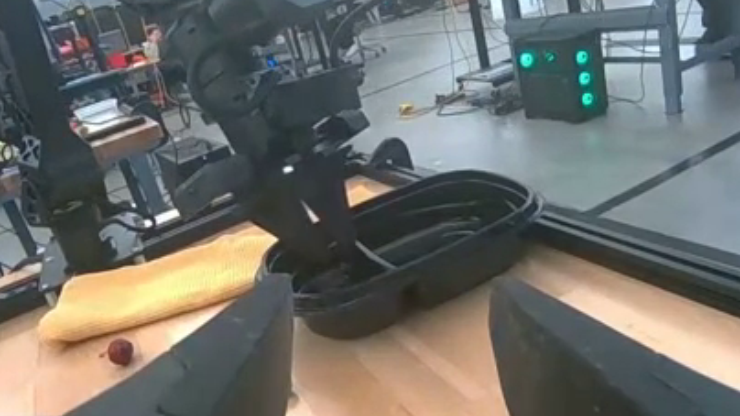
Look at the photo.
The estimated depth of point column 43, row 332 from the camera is 55 cm.
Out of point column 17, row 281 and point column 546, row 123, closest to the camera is point column 17, row 281.
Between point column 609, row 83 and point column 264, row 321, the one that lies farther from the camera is point column 609, row 83.
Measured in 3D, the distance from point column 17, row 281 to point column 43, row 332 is 21 cm.
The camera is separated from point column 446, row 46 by 478 cm.
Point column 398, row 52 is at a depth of 501 cm.
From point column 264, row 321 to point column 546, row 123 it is 355 cm.
